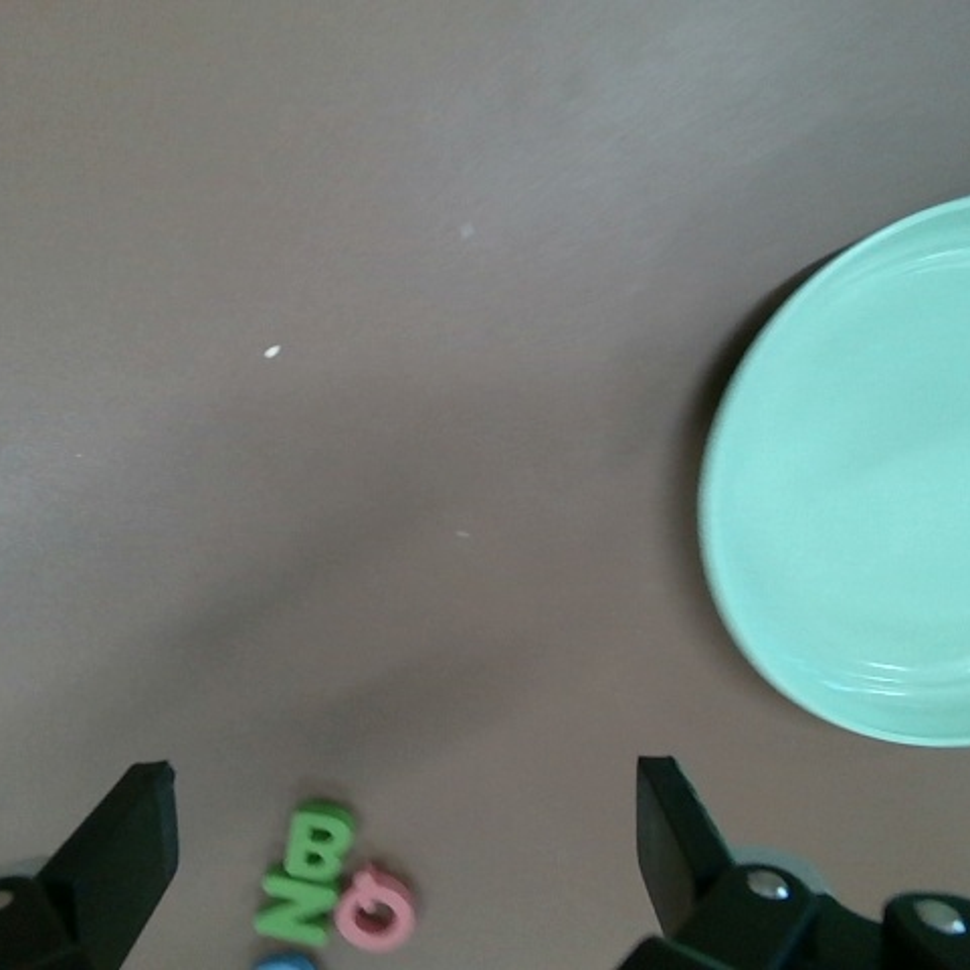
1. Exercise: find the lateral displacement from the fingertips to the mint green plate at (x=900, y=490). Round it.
18 cm to the right.
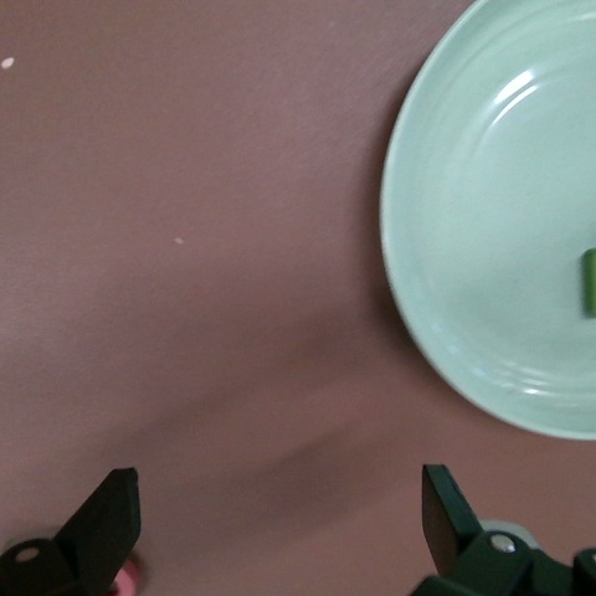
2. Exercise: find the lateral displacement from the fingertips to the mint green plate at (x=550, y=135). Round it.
11 cm to the right.
